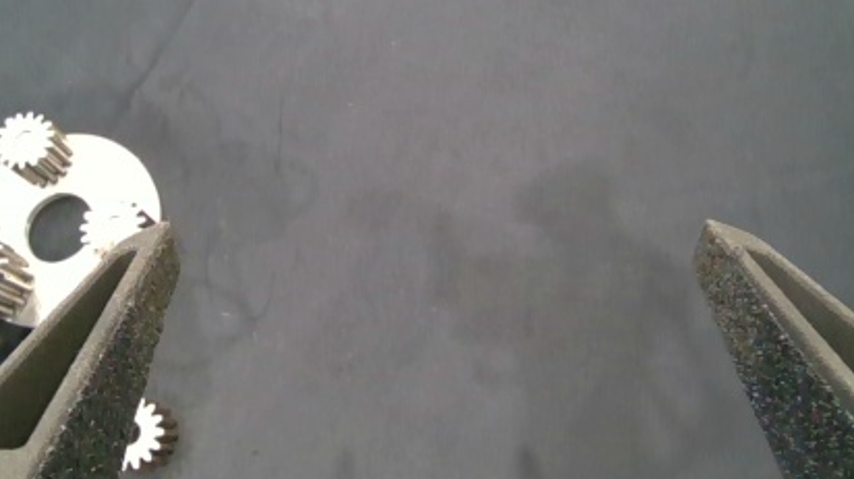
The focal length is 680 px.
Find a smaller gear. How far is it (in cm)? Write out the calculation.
Position in the image: (30, 148)
Endpoints: (16, 174), (51, 122)
Size in the image = √((51 − 16)² + (174 − 122)²) = 63 px
Actual size ≈ 4.1 cm
Depth = focal length × actual size / size in the image = 680 × 4.1 / 63 = 44.3 cm
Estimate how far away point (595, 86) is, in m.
0.459
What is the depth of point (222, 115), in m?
0.478
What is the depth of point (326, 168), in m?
0.458
